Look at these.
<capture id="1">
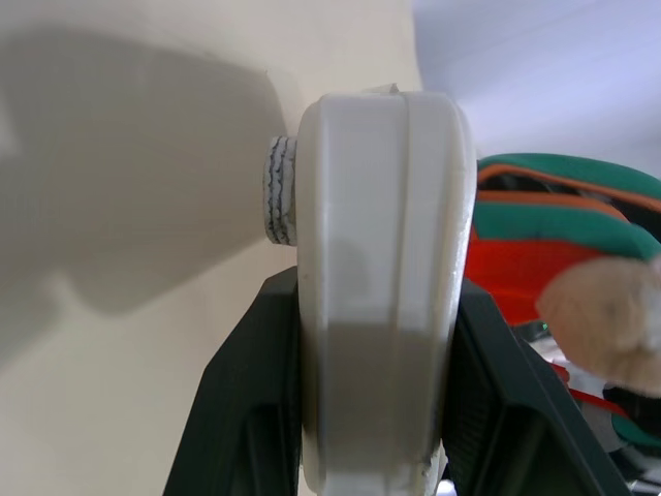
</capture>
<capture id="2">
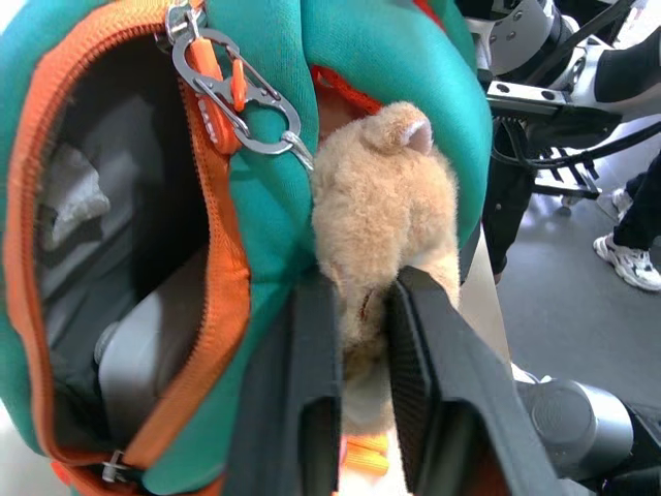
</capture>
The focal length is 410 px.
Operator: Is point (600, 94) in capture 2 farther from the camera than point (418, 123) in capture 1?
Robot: yes
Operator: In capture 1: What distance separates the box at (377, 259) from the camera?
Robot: ~2.5 inches
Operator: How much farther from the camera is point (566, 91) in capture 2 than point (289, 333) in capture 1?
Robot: 8.0 inches
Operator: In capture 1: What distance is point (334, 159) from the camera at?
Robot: ~2.5 inches
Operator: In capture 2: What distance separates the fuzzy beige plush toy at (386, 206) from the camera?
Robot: ~3.3 inches
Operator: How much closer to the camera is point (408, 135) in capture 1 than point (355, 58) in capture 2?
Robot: 1.1 inches
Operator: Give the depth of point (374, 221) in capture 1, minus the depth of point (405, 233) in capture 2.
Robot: -0.8 inches
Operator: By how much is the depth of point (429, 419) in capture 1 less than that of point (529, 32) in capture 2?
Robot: 7.6 inches
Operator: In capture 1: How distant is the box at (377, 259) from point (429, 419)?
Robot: ~1.2 inches
